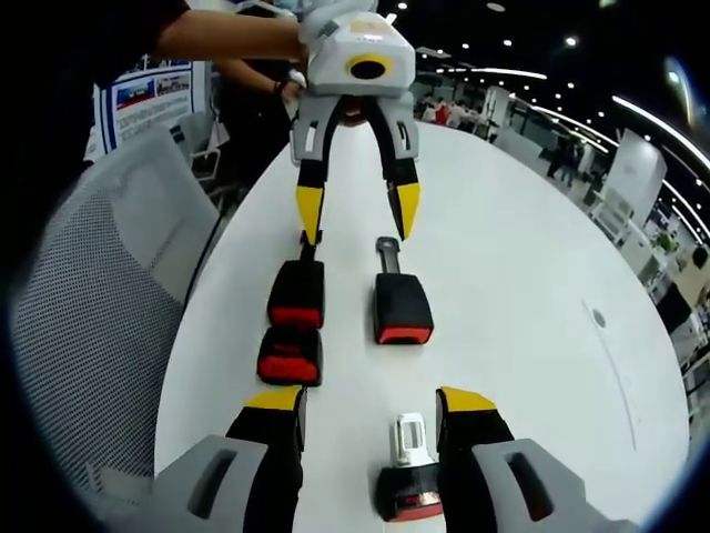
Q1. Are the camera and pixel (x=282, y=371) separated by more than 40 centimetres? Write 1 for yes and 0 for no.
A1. 0

